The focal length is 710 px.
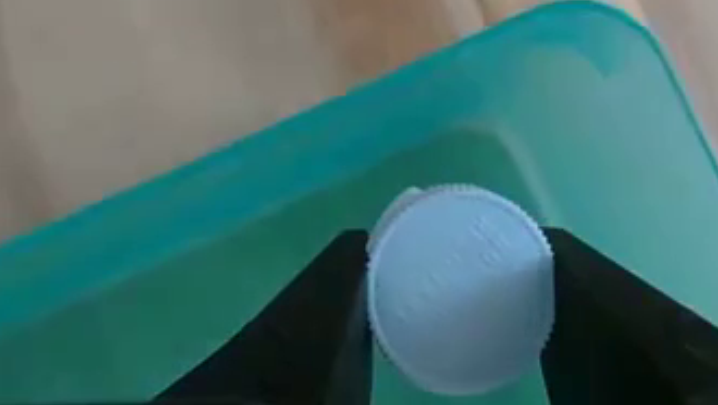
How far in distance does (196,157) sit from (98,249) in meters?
0.032

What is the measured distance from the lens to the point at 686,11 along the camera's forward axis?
20.0 centimetres

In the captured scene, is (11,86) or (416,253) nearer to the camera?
(416,253)

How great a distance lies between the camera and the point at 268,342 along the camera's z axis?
0.072 metres

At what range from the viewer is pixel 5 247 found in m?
0.171

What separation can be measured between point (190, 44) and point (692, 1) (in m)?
0.145

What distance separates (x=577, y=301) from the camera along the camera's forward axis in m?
0.082

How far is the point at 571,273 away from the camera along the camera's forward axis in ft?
0.289

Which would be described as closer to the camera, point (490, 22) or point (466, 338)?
point (466, 338)

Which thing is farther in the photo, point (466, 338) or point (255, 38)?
point (255, 38)

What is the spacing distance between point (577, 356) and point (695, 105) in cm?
14.5

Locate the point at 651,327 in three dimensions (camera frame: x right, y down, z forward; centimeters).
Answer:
(3.0, 1.3, 7.2)

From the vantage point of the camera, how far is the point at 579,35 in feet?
0.446

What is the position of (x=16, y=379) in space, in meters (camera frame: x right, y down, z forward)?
(-0.079, 0.041, 0.172)

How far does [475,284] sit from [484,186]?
0.327 ft

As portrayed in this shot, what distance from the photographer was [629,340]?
70 millimetres

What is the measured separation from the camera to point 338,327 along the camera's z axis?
0.247 ft

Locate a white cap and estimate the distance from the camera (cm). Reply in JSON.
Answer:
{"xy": [460, 288], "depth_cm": 9.1}
